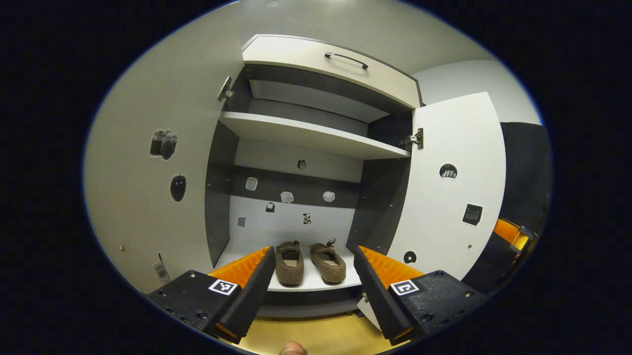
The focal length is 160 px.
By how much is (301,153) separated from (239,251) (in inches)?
17.56

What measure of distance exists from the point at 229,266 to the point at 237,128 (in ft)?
1.191

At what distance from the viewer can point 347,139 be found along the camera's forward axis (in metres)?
0.329

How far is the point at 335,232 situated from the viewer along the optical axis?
1.980 ft

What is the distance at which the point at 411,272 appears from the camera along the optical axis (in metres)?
0.081

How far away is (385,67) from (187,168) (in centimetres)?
53.6

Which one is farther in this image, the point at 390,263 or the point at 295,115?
the point at 295,115

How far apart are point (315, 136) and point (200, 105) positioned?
0.258 m

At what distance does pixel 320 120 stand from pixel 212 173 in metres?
0.422

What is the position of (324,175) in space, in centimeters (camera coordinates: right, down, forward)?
(3.2, -1.7, 56.7)

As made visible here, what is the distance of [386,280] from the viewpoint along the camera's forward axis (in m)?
0.078

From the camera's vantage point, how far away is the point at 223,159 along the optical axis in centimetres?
35.6

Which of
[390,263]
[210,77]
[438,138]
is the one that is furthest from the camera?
[438,138]

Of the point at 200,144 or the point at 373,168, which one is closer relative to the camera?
the point at 200,144

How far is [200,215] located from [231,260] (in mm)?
268

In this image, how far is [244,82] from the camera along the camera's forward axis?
30.7 cm

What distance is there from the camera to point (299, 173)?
1.797 feet

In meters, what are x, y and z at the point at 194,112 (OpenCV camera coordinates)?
(-0.160, -0.100, 0.145)

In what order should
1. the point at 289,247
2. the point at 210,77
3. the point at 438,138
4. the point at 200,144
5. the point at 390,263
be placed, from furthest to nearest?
the point at 289,247 → the point at 438,138 → the point at 200,144 → the point at 210,77 → the point at 390,263

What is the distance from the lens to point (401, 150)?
361 millimetres

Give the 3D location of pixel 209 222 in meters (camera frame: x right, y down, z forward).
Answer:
(-0.249, 0.114, 0.300)

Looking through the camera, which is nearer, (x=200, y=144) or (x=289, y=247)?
(x=200, y=144)

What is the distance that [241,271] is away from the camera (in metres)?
0.089
